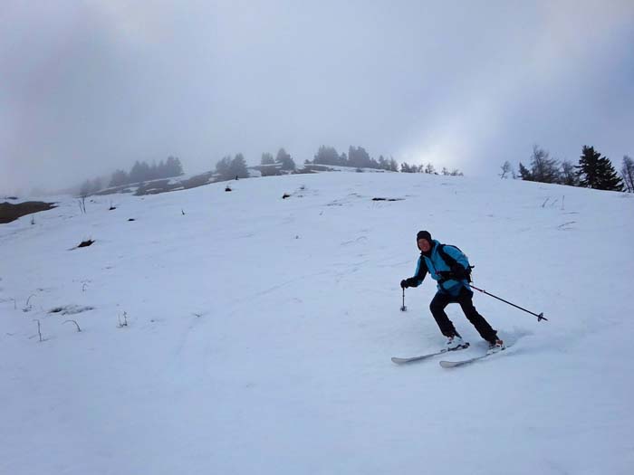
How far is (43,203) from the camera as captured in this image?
4638cm

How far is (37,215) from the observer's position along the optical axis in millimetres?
26719

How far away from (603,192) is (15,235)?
1350 inches

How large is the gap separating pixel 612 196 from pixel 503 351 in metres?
15.6

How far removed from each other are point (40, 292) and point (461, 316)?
1188 cm

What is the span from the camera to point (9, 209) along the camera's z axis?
132 feet

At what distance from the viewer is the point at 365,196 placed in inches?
769

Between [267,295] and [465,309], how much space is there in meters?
4.90

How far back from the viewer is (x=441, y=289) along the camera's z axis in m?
5.55

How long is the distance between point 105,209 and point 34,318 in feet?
59.6

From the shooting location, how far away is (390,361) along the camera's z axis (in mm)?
5039

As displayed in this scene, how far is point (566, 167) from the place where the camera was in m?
61.7

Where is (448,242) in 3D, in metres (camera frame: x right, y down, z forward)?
(4.98, 0.21, 11.62)

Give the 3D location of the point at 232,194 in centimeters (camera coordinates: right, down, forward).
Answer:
(-611, -314, 2216)

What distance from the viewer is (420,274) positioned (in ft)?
19.7

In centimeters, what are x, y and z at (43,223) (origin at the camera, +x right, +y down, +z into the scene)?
(-1946, -97, 2189)

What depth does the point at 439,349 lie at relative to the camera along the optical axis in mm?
5281
